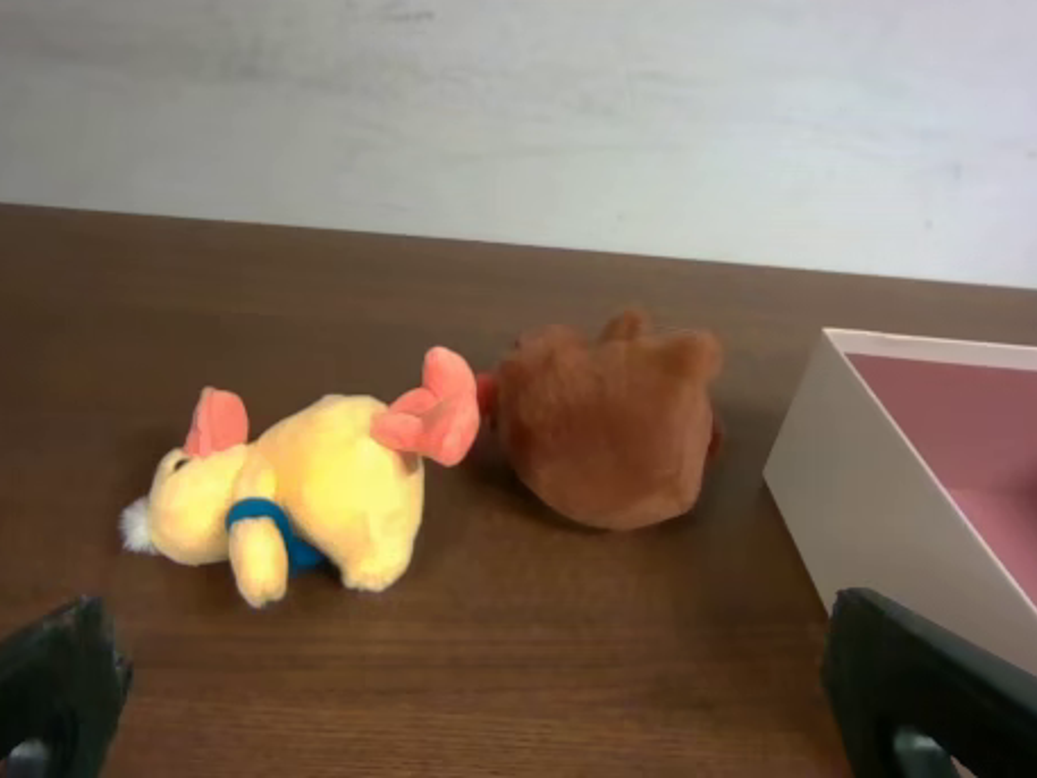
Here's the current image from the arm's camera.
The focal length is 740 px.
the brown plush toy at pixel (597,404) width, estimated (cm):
9.7
